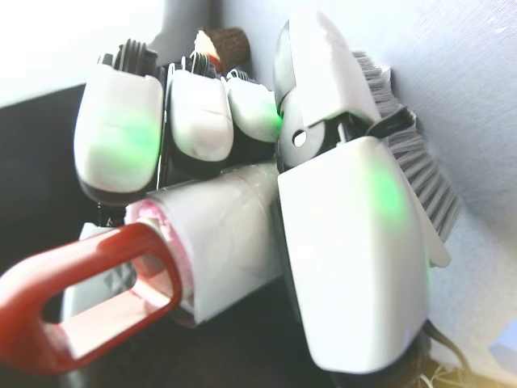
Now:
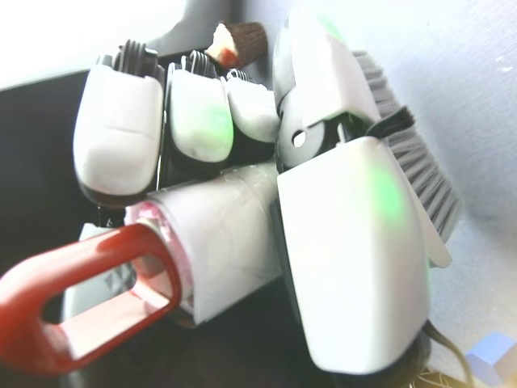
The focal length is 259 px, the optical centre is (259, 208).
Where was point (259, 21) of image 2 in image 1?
[239, 26]
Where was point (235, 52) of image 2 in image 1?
[217, 57]
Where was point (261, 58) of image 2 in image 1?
[244, 61]
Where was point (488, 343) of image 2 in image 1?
[514, 331]
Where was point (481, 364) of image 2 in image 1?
[511, 354]
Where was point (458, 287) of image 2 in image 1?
[474, 273]
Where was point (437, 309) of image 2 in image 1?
[453, 300]
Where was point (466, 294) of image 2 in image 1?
[484, 280]
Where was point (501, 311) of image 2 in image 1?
out of view
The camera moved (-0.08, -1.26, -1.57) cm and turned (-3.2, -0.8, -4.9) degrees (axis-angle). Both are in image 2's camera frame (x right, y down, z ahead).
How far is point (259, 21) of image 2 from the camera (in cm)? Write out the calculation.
Match in image 1: (239, 26)
Lens distortion: too large to triangulate
Depth ~ 35.7 cm
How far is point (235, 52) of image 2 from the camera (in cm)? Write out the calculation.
Match in image 1: (217, 57)
Lens distortion: small
Without the rotation = (217, 57) rotated by (3.2, 0.8, 4.9) degrees = (233, 34)
Parallax in y = 34 - 52 = -18 px
Pixels from centre = 34 - 208 = -174 px
Depth = (focal length * move down - pixels from centre * move ahead) / parallax = (259 * (-1.26) - (-174) * (-1.57)) / (-18) = (-326.34 - 273.18) / (-18) = -599.52 / (-18) = 33.3 cm
